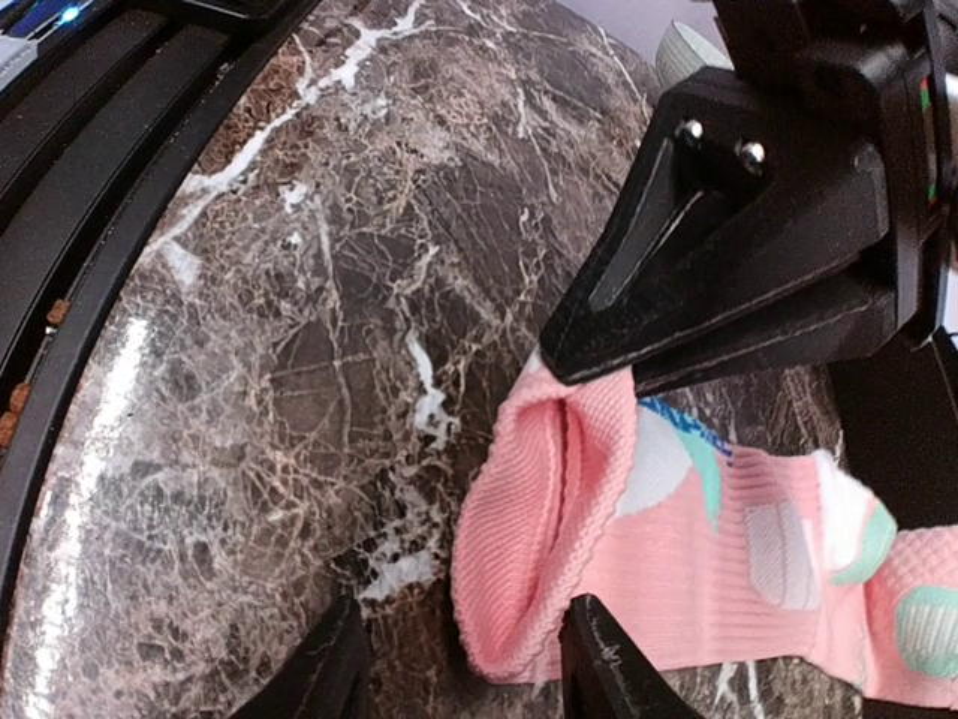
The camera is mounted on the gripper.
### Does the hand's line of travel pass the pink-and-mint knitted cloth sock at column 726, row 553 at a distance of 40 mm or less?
no

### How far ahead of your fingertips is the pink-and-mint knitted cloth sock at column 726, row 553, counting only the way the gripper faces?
The pink-and-mint knitted cloth sock at column 726, row 553 is 45 mm ahead.

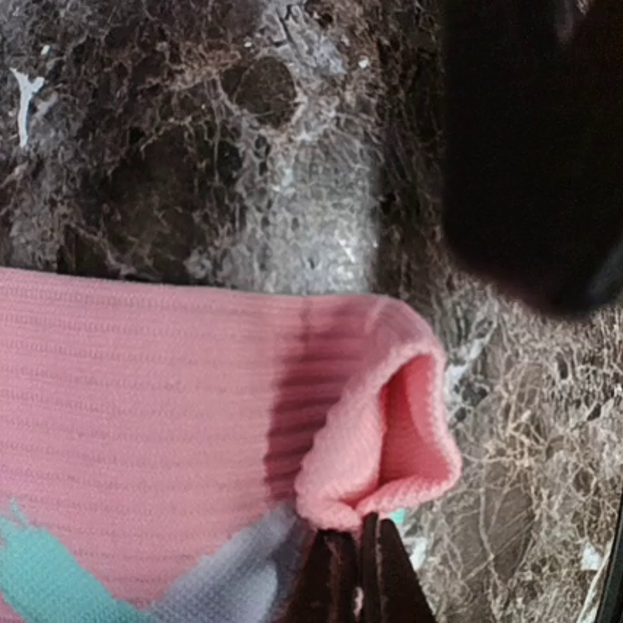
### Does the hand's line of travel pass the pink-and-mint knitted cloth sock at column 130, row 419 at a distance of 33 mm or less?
no

